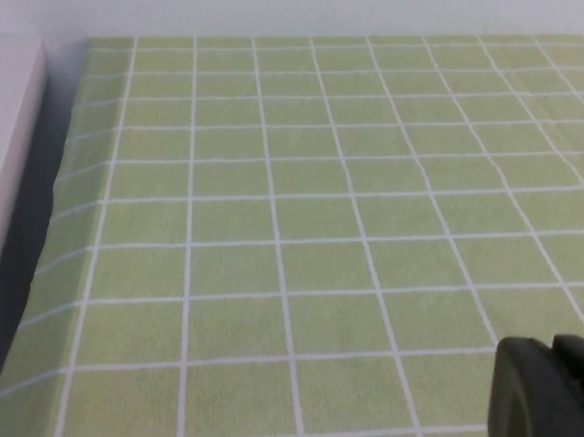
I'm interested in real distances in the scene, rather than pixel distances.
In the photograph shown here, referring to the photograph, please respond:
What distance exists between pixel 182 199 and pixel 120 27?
9.21 inches

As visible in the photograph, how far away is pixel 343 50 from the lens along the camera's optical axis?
550 millimetres

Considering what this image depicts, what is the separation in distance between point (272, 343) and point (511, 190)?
191 millimetres

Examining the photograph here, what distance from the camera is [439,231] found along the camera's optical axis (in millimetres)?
374

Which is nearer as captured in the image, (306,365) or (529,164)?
(306,365)

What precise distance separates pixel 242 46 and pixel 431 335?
0.327 meters

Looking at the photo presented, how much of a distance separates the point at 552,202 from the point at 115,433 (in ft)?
0.922

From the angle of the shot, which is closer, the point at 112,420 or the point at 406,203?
the point at 112,420

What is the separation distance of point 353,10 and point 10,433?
42.6 centimetres

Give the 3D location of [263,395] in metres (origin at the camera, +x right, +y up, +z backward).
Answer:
(-0.012, -0.076, -0.285)

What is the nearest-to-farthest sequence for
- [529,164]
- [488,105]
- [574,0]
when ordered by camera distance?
1. [529,164]
2. [488,105]
3. [574,0]

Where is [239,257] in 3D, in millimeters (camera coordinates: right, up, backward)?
(-28, -21, -351)

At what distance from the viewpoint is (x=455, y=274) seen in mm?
348

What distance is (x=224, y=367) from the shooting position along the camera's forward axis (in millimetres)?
295

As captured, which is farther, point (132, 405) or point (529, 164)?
point (529, 164)

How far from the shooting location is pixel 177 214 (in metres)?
0.377

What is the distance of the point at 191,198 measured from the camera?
389mm

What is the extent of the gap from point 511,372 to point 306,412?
0.619ft

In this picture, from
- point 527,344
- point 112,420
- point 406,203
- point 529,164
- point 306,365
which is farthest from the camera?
point 529,164

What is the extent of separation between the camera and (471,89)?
507mm

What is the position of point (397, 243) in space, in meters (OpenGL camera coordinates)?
(0.059, -0.014, -0.365)

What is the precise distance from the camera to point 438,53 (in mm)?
552

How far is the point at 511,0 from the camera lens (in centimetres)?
56.8
